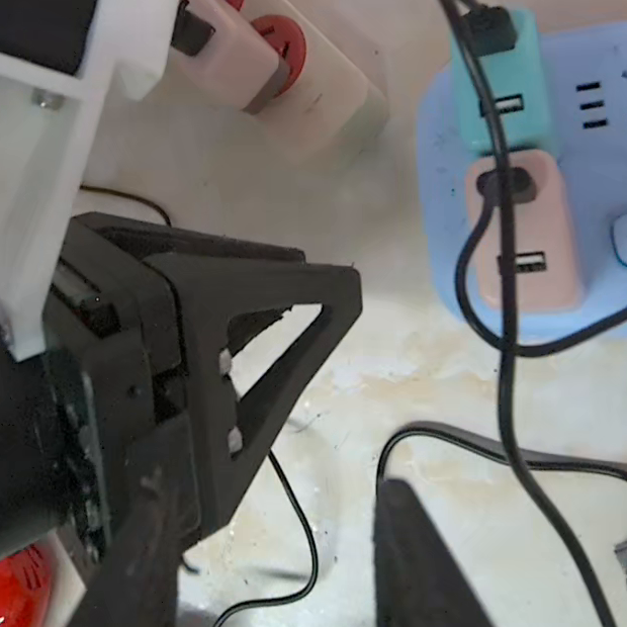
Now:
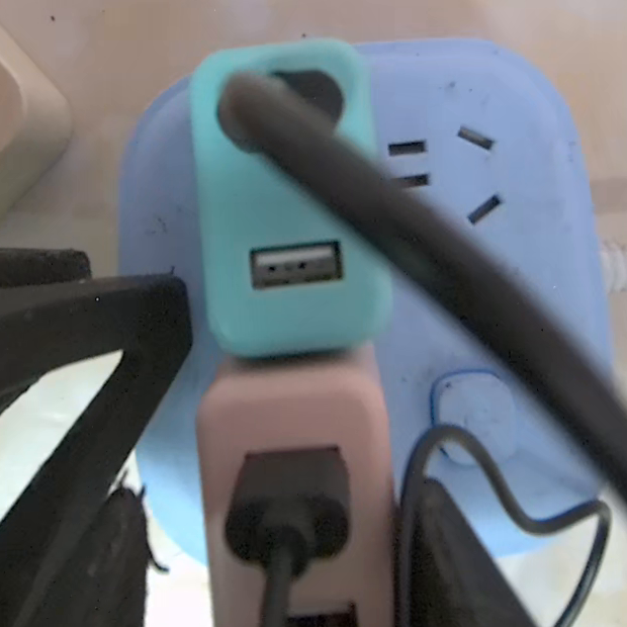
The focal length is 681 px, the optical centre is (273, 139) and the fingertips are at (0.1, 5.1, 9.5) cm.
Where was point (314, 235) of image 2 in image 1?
[509, 92]
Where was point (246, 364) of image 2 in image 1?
[483, 154]
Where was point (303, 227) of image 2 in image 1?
[503, 91]
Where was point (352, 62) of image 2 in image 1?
[524, 12]
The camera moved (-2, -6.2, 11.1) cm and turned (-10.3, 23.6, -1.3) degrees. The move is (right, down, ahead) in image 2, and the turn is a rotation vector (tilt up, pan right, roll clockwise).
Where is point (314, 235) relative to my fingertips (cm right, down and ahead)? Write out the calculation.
Same point in image 1: (509, 92)
Lens distortion: small
With the camera's turn undone = (509, 92) rotated by (10.3, -23.6, 1.3) degrees = (224, -28)
Parallax in y = -28 - 235 = -263 px
Pixels from centre = -28 - 139 = -167 px
Depth = (focal length * move down - pixels from centre * move ahead) / parallax = (681 * (-6.2) - (-167) * 11.1) / (-263) = (-4222.2 - (-1853.7)) / (-263) = -2368.5 / (-263) = 9.0 cm
Right of the camera = (x - centre x) * depth / focal length = (314 - 273) * 9.0 / 681 = 0.5 cm
Down from the camera = (y - centre y) * depth / focal length = (235 - 139) * 9.0 / 681 = 1.3 cm
Offset = (right, down, depth) - fingertips = (0.5, 1.3, 9.0) - (0.1, 5.1, 9.5) = (0.4, -3.8, -0.5) cm
Between the fingers? no
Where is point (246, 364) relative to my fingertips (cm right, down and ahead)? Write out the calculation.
Same point in image 1: (483, 154)
Lens distortion: small
With the camera's turn undone = (483, 154) rotated by (10.3, -23.6, 1.3) degrees = (197, 32)
Parallax in y = 32 - 364 = -332 px
Pixels from centre = 32 - 139 = -107 px
Depth = (focal length * move down - pixels from centre * move ahead) / parallax = (681 * (-6.2) - (-107) * 11.1) / (-332) = (-4222.2 - (-1187.7)) / (-332) = -3034.5 / (-332) = 9.1 cm
Right of the camera ~ -0.4 cm
Down from the camera ~ 2.8 cm
Offset = (right, down, depth) - fingertips = (-0.4, 2.8, 9.1) - (0.1, 5.1, 9.5) = (-0.5, -2.3, -0.4) cm
Between the fingers? no
